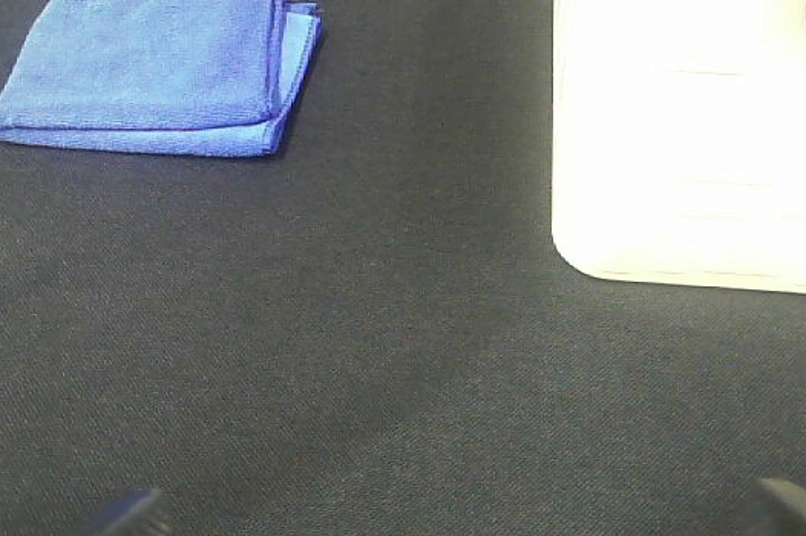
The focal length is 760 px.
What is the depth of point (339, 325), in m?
0.398
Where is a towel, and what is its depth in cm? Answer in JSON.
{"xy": [189, 77], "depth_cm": 48.2}
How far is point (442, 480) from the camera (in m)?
0.352
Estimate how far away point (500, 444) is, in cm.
36.2
